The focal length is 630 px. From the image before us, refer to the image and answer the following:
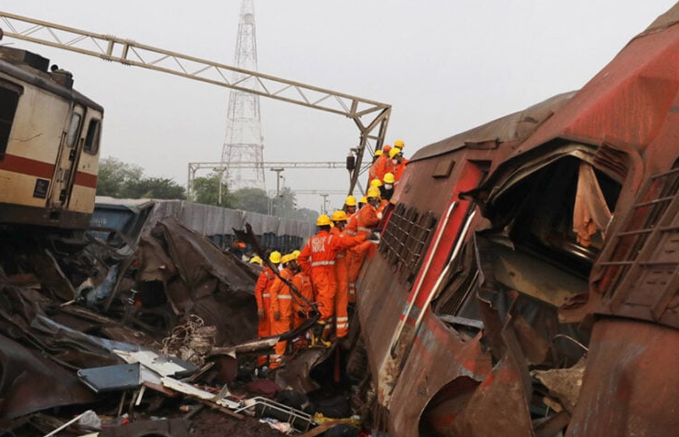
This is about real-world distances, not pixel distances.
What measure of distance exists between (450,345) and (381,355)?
1596mm

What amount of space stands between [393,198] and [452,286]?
4.81 metres

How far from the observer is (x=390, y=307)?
5079 mm

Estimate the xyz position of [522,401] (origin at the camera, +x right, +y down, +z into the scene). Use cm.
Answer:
(63, 63, 218)

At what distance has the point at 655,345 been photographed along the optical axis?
159 centimetres

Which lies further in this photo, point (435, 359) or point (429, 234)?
point (429, 234)

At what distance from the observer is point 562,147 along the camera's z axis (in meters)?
2.63

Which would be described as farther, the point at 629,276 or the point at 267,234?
the point at 267,234

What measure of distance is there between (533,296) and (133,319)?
7526 mm

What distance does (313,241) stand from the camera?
29.4ft

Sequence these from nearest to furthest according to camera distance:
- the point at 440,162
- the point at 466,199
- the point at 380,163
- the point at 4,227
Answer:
the point at 466,199 → the point at 440,162 → the point at 4,227 → the point at 380,163

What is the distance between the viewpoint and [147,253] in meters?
10.00

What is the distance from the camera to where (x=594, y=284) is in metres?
2.10

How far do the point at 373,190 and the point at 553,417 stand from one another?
8.92 m

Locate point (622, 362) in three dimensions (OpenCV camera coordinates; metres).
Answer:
(0.74, 0.38, 1.65)

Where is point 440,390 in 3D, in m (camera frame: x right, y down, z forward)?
(0.44, 0.76, 2.78)

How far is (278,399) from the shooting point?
6479mm

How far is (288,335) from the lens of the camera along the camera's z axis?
738cm

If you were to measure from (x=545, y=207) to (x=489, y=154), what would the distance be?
0.91 meters

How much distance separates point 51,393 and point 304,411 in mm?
2366

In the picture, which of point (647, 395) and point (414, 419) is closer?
point (647, 395)

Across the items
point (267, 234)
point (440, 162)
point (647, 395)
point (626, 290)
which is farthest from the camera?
point (267, 234)

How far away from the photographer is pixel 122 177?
50889mm
